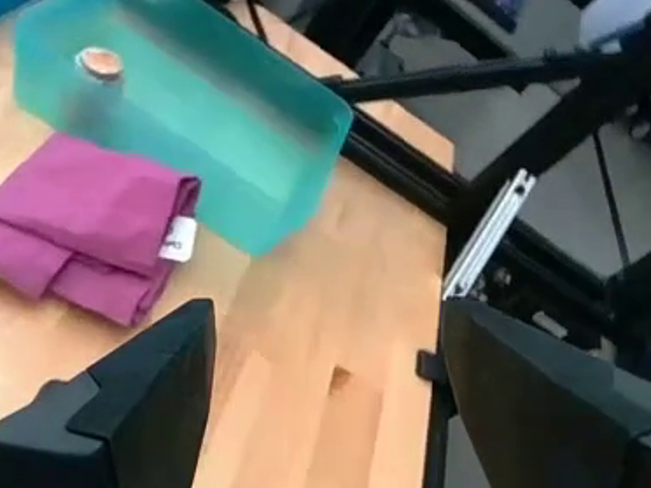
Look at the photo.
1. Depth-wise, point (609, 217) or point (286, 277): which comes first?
point (286, 277)
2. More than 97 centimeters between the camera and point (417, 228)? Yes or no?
no
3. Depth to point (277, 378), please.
40.5 centimeters
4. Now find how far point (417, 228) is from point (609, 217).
311.7 centimeters
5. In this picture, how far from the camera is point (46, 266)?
32.4 centimeters
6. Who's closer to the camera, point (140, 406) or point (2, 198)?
point (140, 406)
